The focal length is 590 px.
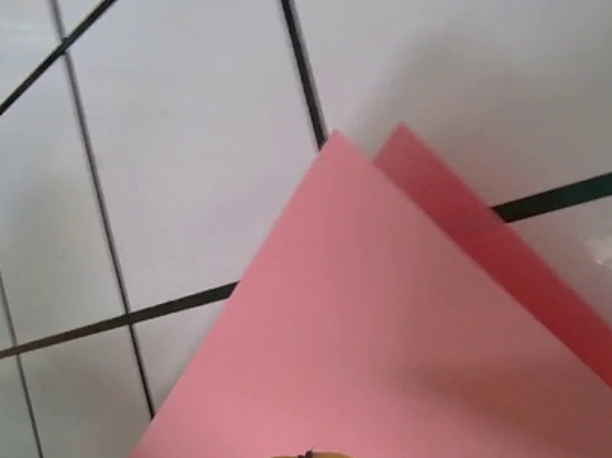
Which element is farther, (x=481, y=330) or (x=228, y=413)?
(x=228, y=413)

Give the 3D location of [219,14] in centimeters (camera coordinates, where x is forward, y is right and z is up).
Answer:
(16.2, -2.3, 5.7)

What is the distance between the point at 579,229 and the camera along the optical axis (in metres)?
0.107

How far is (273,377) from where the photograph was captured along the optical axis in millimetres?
158

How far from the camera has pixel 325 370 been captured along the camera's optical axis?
14.4 centimetres

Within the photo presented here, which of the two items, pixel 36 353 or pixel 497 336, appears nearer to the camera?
pixel 497 336

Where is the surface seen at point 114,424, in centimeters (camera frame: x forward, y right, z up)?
(21.8, -7.3, -7.4)

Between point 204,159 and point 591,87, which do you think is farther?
point 204,159

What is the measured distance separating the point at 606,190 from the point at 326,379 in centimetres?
7.6

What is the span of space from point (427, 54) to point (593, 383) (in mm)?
72

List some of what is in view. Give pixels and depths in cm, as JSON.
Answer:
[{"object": "paper", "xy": [415, 385], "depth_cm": 12.7}]

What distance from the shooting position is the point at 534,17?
110 mm

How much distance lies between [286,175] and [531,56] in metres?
0.064

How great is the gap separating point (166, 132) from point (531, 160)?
110 millimetres

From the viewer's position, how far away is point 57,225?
230 millimetres

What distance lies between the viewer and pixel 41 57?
0.737ft

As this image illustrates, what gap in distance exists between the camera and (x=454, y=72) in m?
0.121

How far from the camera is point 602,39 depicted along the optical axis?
4.06 inches
